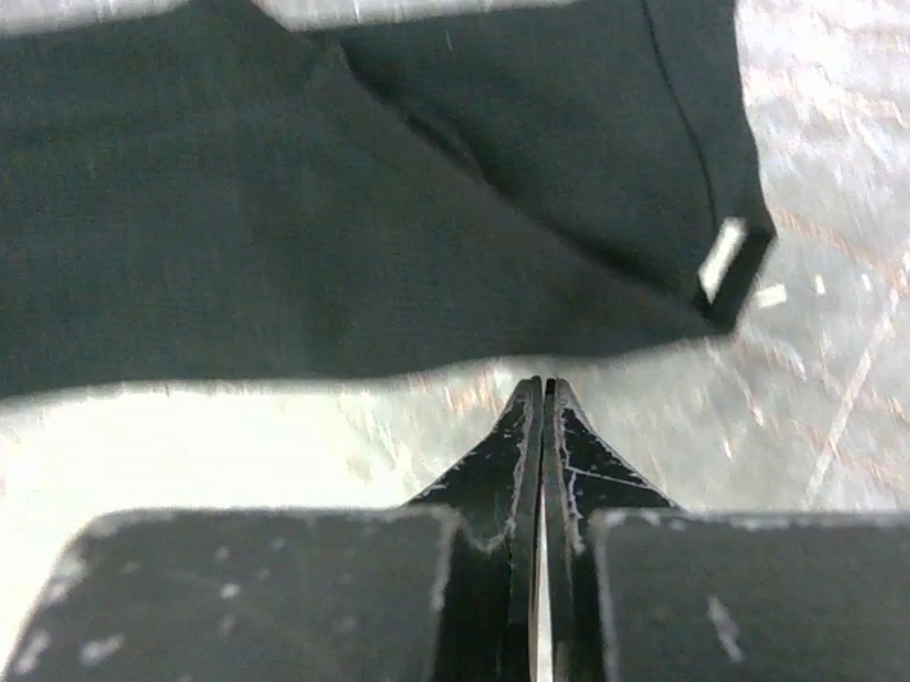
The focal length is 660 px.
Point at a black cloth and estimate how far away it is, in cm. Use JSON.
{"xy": [228, 197], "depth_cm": 14.0}
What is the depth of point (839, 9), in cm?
16.2
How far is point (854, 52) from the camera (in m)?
0.163
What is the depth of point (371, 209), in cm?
14.3
